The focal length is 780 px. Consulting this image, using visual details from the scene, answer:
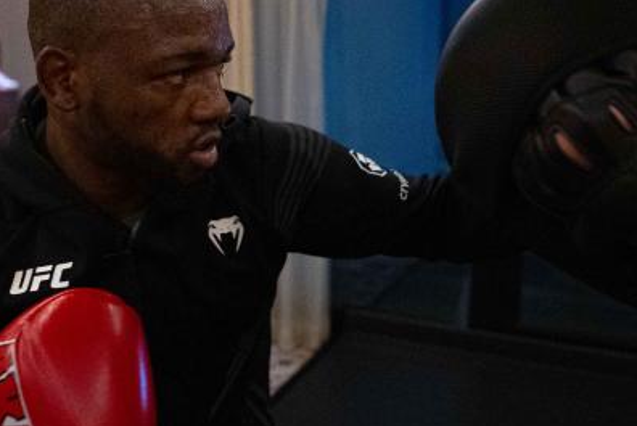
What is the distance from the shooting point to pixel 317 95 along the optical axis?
3061 millimetres

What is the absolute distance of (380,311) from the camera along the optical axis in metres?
3.43

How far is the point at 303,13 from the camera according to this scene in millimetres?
3022

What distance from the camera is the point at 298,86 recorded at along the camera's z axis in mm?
3087

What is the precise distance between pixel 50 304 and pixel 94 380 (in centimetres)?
10

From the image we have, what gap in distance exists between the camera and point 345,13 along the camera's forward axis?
333 cm

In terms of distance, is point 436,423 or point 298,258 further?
point 298,258

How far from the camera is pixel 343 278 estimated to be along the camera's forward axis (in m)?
3.62

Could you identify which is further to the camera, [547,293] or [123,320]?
[547,293]

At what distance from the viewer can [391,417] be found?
2.73 metres

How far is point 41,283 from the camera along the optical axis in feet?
3.23

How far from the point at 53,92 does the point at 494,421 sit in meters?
2.11

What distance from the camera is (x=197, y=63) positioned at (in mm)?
959

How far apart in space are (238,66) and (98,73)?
6.94ft

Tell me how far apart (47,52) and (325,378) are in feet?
7.35

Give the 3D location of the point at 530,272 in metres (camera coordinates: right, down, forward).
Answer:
(0.93, 0.26, 3.52)

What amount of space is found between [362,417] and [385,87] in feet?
5.28

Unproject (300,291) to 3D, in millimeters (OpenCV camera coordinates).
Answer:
(-80, 334, 3312)

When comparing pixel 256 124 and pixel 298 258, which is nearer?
pixel 256 124

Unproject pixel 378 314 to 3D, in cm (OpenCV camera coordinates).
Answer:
(26, 44, 339)

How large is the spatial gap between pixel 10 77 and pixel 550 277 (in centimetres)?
630

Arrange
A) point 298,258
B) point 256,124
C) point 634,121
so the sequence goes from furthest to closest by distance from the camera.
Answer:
point 298,258 → point 256,124 → point 634,121

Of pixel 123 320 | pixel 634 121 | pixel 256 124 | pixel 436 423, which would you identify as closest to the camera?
pixel 634 121
